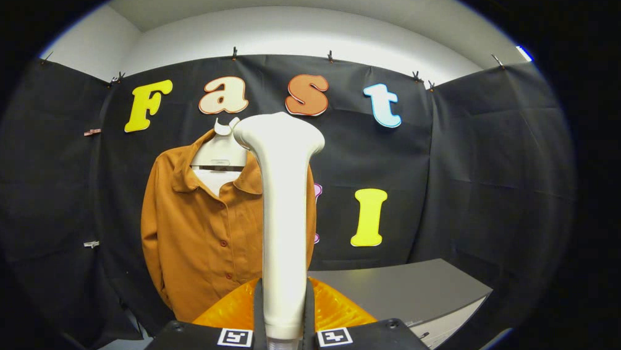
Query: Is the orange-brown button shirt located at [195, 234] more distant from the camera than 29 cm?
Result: Yes.
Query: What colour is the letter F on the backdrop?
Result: Yellow
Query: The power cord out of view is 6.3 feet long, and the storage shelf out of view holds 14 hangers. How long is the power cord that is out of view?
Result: The power cord is 6.3 feet long.
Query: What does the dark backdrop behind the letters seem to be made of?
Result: It seems to be made of fabric.
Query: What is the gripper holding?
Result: A white handheld garment steamer
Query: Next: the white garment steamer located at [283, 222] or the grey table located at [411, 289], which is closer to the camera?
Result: The white garment steamer is closest.
